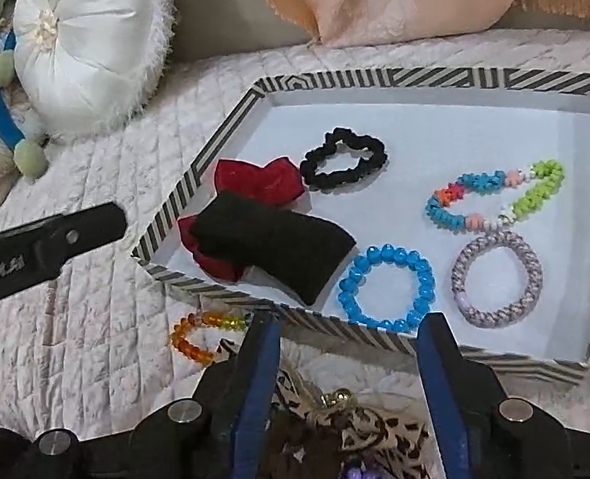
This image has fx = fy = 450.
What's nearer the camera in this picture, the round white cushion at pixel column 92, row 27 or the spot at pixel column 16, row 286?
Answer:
The spot at pixel column 16, row 286.
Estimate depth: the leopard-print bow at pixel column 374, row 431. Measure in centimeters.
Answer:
Approximately 17.9 cm.
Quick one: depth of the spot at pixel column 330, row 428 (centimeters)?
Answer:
Approximately 20.6 cm.
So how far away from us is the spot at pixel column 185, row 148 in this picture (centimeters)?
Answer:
Approximately 49.3 cm.
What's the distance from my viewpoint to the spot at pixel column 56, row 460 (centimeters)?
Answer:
Approximately 6.7 cm.
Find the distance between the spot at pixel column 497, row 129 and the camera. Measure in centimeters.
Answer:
Approximately 31.2 cm.
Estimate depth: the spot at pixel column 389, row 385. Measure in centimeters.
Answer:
Approximately 23.6 cm.
